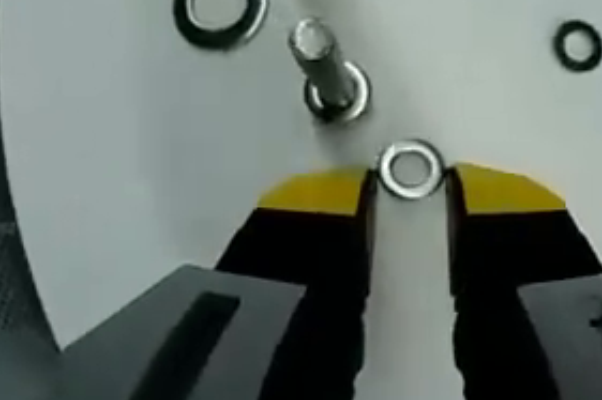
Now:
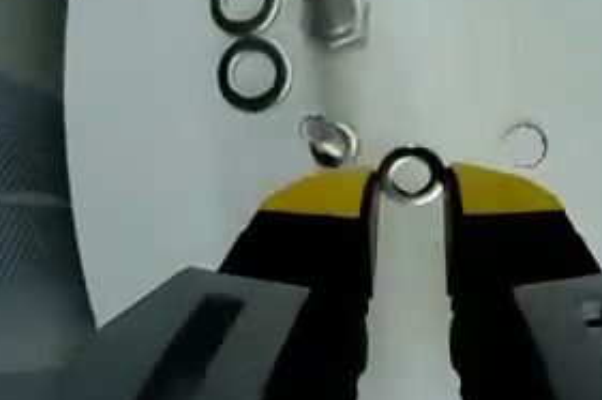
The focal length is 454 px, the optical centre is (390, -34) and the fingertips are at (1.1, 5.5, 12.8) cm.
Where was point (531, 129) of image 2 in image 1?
[580, 28]
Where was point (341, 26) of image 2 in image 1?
out of view
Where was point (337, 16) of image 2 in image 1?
out of view
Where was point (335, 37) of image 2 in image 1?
out of view
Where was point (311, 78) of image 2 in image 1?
out of view
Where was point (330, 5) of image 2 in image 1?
out of view
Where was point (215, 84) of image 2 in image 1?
[171, 20]
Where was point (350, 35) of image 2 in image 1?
out of view
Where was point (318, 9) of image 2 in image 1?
out of view
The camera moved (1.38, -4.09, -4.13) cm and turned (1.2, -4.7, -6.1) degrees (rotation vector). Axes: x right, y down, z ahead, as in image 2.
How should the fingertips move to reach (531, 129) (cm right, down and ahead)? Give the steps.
Match in image 1: (580, 28)
Lens distortion: significant, but it mostly cancels in the depth
Without the rotation = (580, 28) rotated by (-1.2, 4.7, 6.1) degrees = (617, 63)
Disparity in x = 617 - 531 = 86 px
Pixels from centre = 617 - 390 = 227 px
Depth = (focal length * move right - pixels from centre * move ahead) / disparity = (454 * 1.38 - 227 * (-4.13)) / 86 = (626.52 - (-937.51)) / 86 = 1564.03 / 86 = 18.2 cm
Right of the camera: about 6.1 cm
Down from the camera: about 7.1 cm
From the fingertips = (right, down, depth) - fingertips = (6.1, 7.1, 18.2) - (1.1, 5.5, 12.8) = (5.0, 1.6, 5.4) cm
Would closing now pinch that exact spot? no
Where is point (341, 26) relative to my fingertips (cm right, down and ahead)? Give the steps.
Match in image 1: out of view, so can't triangulate
Estimated depth: about 19.6 cm
Right of the camera = (x - centre x) * depth / focal length = (341 - 390) * 19.6 / 454 = -2.1 cm
Down from the camera = (y - centre y) * depth / focal length = (26 - (-34)) * 19.6 / 454 = 2.6 cm
From the fingertips = (right, down, depth) - fingertips = (-2.1, 2.6, 19.6) - (1.1, 5.5, 12.8) = (-3.2, -2.9, 6.8) cm
Would closing now pinch that exact spot? no
